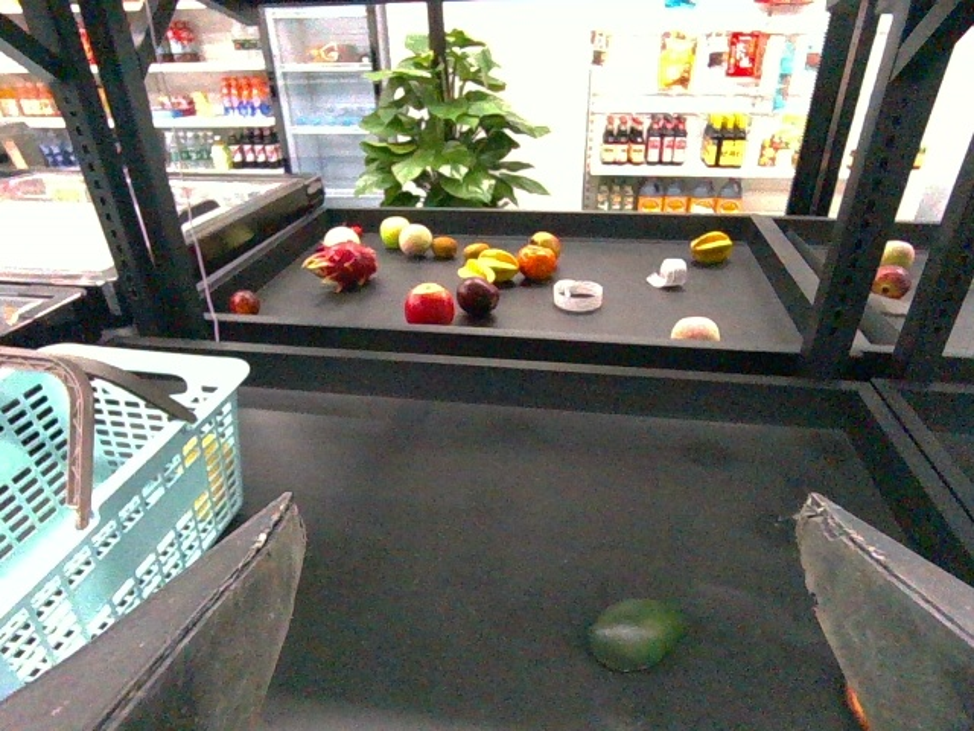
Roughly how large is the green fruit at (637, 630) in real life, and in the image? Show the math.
Real span ≈ 8.2 cm
Opposite edges: (603, 665), (666, 602)
Apparent span = √((666 - 603)² + (665 - 602)²) = 89 px
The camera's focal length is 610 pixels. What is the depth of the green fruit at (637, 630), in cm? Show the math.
Depth = focal length · real span / apparent span = 610 · 8.2 / 89 = 56.2 cm
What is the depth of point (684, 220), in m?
1.49
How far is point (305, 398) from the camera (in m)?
0.95
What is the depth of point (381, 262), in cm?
143.5
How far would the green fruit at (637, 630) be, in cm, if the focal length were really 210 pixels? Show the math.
Depth = focal length · real span / apparent span = 210 · 8.2 / 89 = 19.3 cm
